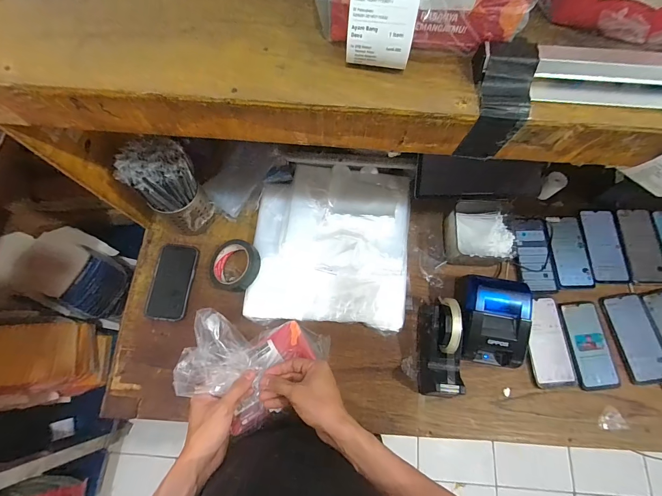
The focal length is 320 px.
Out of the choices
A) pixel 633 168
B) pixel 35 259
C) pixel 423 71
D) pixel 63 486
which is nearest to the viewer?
pixel 423 71

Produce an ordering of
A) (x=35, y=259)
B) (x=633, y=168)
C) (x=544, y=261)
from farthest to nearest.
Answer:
(x=35, y=259) > (x=544, y=261) > (x=633, y=168)

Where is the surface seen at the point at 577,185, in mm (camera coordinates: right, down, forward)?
(530, -135, 688)

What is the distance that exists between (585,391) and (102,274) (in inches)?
57.59

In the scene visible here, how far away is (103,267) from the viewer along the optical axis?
3.889 feet

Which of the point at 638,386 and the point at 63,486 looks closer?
the point at 638,386

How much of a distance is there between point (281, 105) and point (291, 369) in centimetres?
37.6

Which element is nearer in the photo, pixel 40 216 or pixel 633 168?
pixel 633 168

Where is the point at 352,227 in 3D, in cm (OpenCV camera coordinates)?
(4.4, -4.0, 64.1)

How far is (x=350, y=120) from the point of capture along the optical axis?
322 mm

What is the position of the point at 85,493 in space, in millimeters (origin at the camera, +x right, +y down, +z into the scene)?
(-832, 833, 1084)

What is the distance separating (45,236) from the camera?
126.5 cm

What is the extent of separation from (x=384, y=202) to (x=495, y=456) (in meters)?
1.282

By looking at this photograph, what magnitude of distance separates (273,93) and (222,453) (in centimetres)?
47.0

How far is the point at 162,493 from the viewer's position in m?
0.387

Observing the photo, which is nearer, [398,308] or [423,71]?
[423,71]

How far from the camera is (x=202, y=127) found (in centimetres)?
34.4

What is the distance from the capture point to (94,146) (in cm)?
51.6

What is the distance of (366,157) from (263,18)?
0.354 meters

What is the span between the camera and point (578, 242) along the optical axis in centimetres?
69.9

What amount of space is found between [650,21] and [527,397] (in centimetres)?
59.9

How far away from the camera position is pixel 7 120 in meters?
0.356

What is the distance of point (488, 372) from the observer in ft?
2.067
